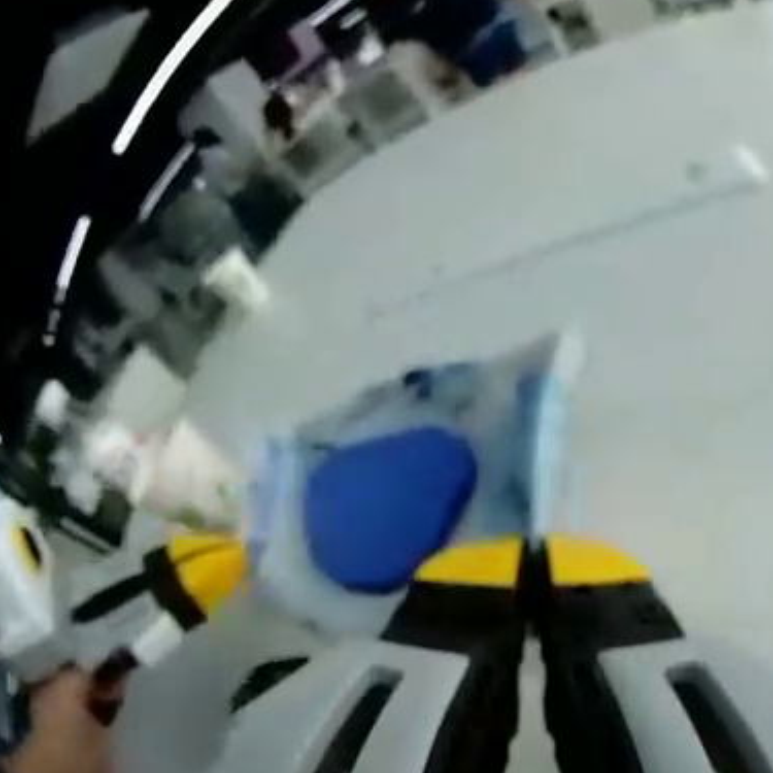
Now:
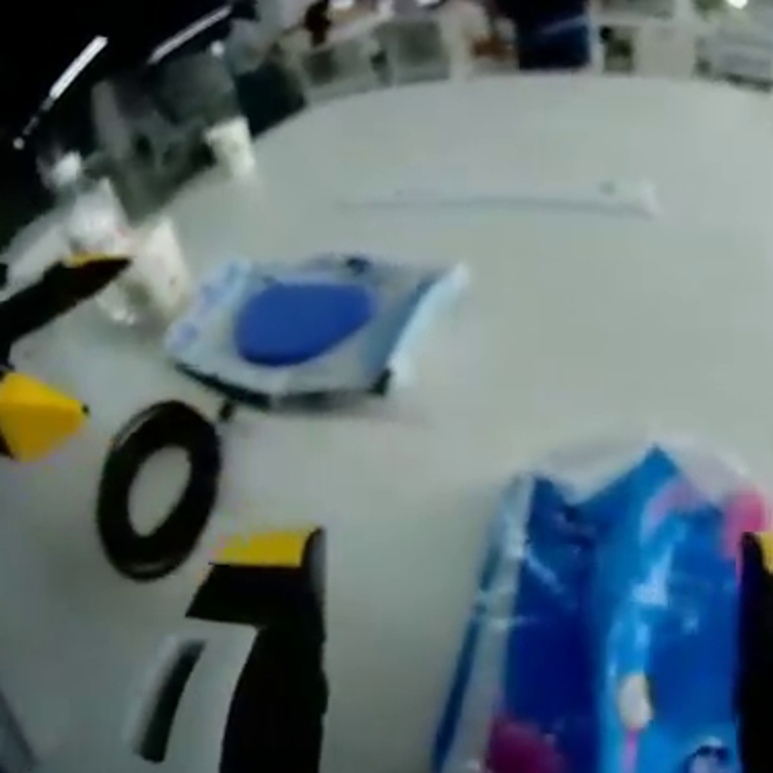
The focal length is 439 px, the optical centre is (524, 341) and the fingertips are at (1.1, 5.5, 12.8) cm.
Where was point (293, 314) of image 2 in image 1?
[374, 496]
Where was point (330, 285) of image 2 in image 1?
[400, 432]
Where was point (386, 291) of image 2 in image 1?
[478, 420]
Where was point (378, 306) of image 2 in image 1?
[477, 449]
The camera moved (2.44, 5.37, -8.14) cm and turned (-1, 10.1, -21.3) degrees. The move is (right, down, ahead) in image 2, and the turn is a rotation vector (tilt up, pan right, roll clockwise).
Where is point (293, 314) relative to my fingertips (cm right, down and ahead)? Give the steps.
Same point in image 1: (374, 496)
Lens distortion: too large to triangulate
Estimated depth ≈ 25.5 cm
Right of the camera ≈ -14.9 cm
Down from the camera ≈ -1.7 cm
Offset = (right, down, depth) - fingertips = (-14.9, -1.7, 25.5) - (1.1, 5.5, 12.8) = (-16.0, -7.2, 12.7) cm
Between the fingers? no
